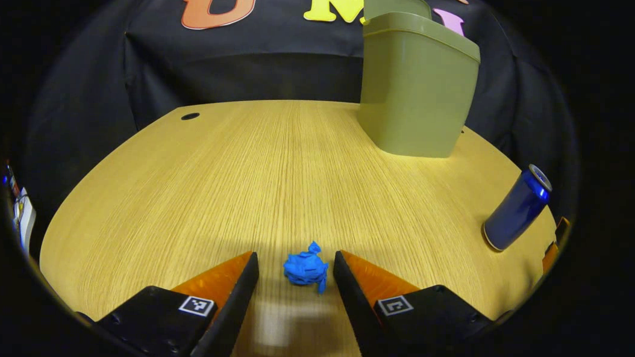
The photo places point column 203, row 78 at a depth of 0.48 metres.
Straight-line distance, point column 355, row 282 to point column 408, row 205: 0.14 metres.
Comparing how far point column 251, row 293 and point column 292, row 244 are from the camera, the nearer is point column 251, row 293.
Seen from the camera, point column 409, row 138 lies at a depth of 0.30 metres.
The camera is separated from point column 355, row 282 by 0.10 metres.
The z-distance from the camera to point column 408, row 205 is 0.21 metres.
